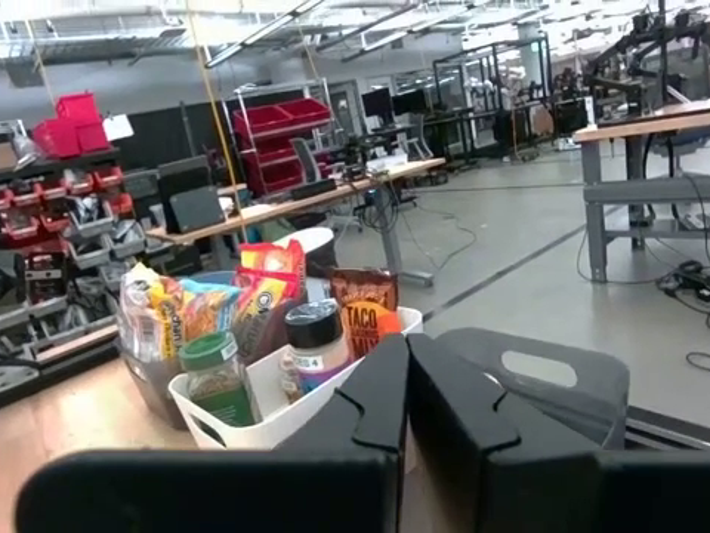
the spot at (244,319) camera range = 0.528 meters
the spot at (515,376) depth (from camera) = 0.345 meters
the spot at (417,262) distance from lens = 3.645 meters
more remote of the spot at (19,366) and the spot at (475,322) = the spot at (475,322)
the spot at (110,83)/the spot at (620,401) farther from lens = the spot at (110,83)
